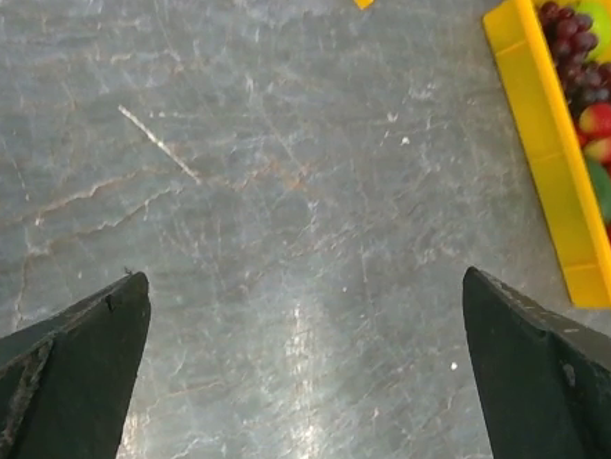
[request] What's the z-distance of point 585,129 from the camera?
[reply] 59.0 centimeters
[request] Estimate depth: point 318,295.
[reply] 40.2 centimeters
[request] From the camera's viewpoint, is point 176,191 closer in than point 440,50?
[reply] yes
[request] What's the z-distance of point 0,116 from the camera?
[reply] 29.6 centimeters
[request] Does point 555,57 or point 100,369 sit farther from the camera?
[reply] point 555,57
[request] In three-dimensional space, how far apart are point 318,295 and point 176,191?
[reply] 12.9 centimeters
